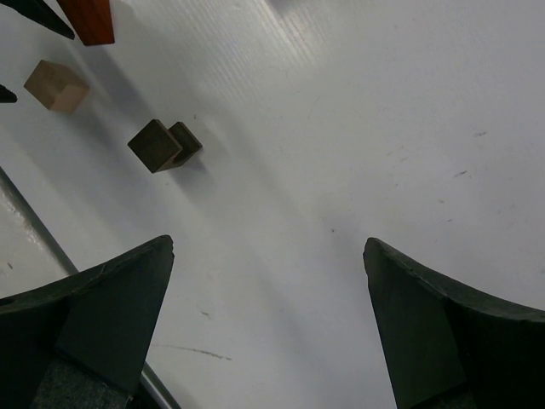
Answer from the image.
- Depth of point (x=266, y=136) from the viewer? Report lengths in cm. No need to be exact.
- 30 centimetres
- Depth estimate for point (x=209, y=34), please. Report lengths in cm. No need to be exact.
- 29 centimetres
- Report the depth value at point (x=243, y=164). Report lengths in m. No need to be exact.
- 0.31 metres
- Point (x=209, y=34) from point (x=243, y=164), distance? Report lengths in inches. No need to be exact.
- 5 inches
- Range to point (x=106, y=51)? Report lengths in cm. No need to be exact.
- 30 centimetres
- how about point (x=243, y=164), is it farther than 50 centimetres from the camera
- No
